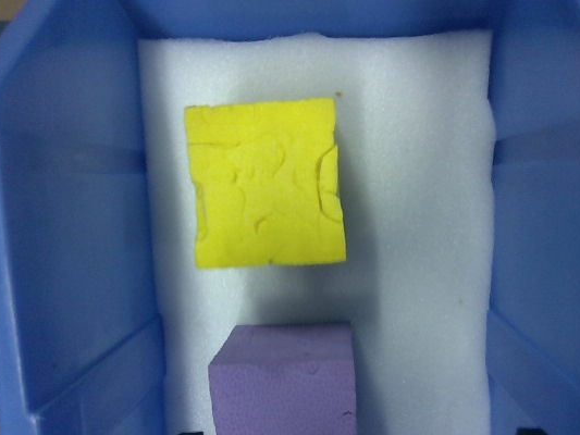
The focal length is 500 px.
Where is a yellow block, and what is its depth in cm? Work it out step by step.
Pixel: (266, 183)
Edges: (258, 102), (271, 264)
Apparent size = √((271 − 258)² + (264 − 102)²) = 163 px
Real size ≈ 6.1 cm
Depth = focal length × real size ÷ apparent size = 500 × 6.1 ÷ 163 = 18.7 cm
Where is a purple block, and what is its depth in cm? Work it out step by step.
Pixel: (284, 413)
Edges: (214, 418), (355, 411)
Apparent size = √((355 − 214)² + (418 − 411)²) = 141 px
Real size ≈ 5.8 cm
Depth = focal length × real size ÷ apparent size = 500 × 5.8 ÷ 141 = 20.6 cm
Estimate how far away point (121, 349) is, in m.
0.22
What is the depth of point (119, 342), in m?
0.22
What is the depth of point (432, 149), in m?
0.25
